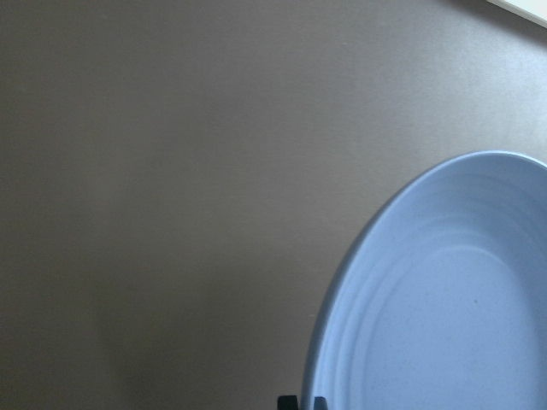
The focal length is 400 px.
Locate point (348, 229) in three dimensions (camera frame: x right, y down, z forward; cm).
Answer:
(5.3, 1.6, 28.3)

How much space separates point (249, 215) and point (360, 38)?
0.149m

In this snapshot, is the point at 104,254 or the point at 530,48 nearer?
the point at 104,254

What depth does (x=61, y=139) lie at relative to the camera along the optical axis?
0.200 metres

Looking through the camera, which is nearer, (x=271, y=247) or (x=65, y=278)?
(x=65, y=278)

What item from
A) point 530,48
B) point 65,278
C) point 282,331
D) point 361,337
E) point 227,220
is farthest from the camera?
point 530,48

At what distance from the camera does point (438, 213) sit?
0.193 metres

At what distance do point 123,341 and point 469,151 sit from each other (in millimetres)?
299

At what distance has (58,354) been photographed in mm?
203

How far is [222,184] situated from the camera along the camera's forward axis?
24.0cm

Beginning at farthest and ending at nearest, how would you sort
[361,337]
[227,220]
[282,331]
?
[282,331]
[227,220]
[361,337]

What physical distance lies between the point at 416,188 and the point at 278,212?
101 millimetres

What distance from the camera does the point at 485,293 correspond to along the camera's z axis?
0.213 m

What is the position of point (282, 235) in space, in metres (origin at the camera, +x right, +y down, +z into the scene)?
(0.006, 0.018, 0.259)

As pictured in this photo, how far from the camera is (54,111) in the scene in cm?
19.8

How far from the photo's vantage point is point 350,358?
0.583ft

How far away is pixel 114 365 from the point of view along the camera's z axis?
216 mm

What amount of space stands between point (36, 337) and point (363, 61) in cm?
26.3

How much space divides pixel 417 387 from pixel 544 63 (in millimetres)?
348

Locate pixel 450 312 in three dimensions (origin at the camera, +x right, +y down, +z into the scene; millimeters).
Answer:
(90, 54, 203)

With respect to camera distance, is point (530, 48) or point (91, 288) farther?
point (530, 48)

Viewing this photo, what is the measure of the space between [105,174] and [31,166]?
34mm

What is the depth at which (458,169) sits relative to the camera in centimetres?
18.3
